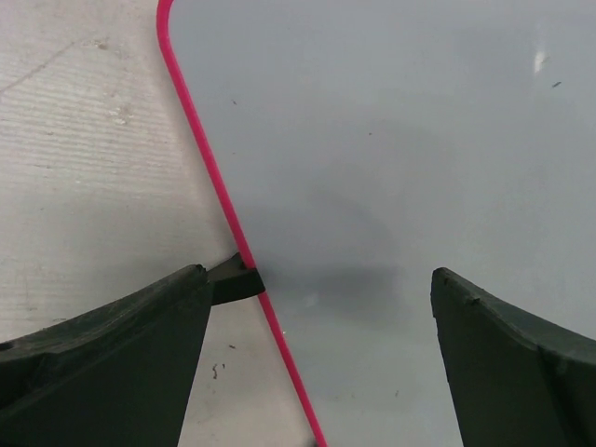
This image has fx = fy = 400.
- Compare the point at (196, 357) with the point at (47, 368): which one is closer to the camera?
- the point at (47, 368)
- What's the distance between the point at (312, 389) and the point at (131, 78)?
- about 20 cm
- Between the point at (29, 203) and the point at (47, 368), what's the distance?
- about 15 cm
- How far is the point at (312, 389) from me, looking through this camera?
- about 26 cm
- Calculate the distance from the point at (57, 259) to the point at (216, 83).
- about 11 cm
